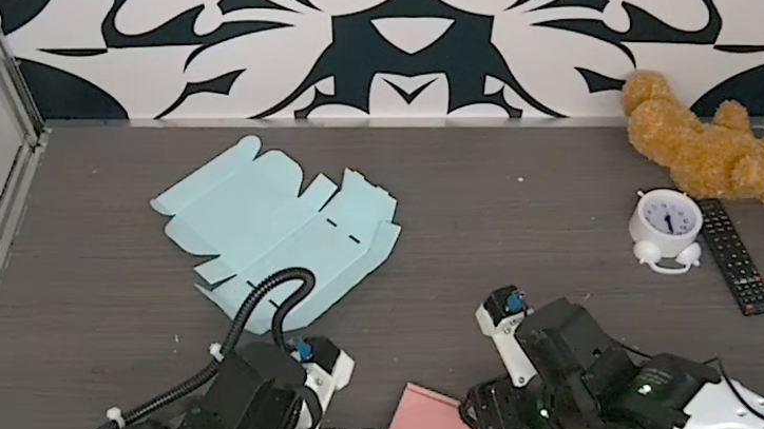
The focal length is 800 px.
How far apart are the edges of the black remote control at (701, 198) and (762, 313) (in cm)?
17.5
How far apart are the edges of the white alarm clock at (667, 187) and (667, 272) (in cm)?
12.4
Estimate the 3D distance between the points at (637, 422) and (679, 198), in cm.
58.1
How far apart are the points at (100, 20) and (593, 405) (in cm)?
86.4
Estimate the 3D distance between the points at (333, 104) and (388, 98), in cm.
8.8
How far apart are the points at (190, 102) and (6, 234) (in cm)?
33.2
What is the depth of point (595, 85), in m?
1.240
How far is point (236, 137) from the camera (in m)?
1.214
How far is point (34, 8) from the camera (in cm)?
112.1
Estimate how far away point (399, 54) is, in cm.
119.9
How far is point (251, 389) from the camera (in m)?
0.594
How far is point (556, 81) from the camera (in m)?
1.250
